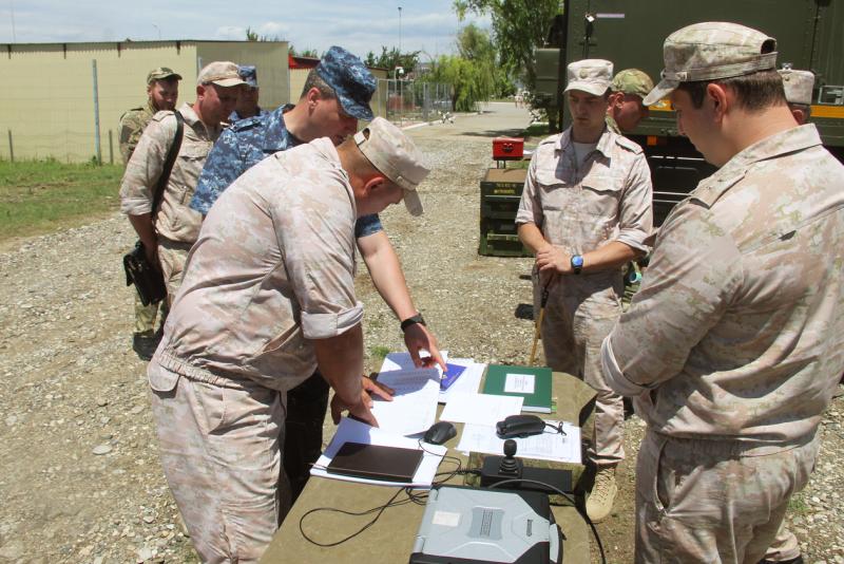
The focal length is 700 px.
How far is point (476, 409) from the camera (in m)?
2.25
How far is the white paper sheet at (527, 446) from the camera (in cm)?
201.0
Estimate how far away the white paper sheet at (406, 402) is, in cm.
225.4
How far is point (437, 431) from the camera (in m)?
2.04
